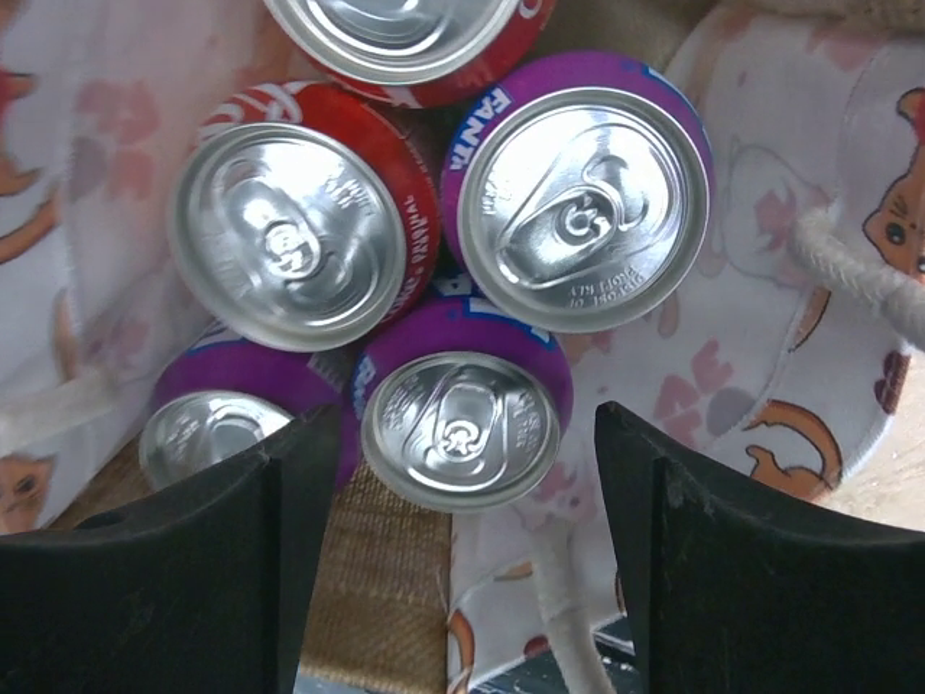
How far does the purple Fanta can seen at x=580, y=166 sit to either side of the jaws in inches? A rough figure will do.
Answer:
right 1 in
Is the red can seen at x=422, y=54 at a distance of less than 7 in from the tips of the gripper fingers? Write 1 for yes and 0 for no.
Answer:
1
